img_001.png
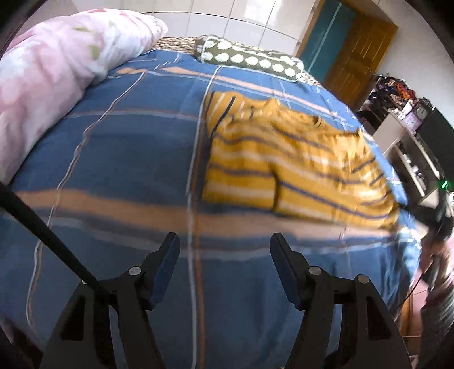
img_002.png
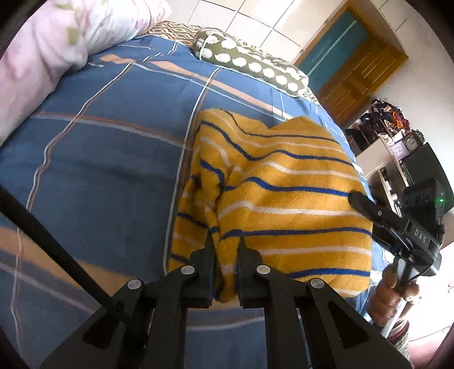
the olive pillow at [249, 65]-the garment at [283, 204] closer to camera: The garment
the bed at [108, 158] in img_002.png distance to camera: 17.0 cm
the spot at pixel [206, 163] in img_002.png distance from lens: 15.7 cm
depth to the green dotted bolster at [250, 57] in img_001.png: 47.6 cm
